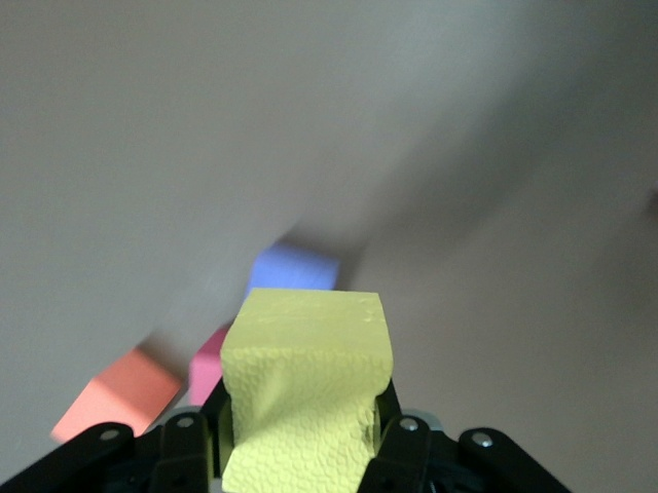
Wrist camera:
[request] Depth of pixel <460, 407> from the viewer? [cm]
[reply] 37.3
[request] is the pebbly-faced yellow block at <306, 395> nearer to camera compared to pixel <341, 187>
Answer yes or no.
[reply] Yes.
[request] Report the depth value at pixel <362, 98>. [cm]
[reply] 33.7
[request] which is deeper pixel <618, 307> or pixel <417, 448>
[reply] pixel <618, 307>
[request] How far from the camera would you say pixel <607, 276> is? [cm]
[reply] 35.2
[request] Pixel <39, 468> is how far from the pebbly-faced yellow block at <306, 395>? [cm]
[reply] 7.2
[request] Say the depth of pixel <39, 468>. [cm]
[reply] 9.3
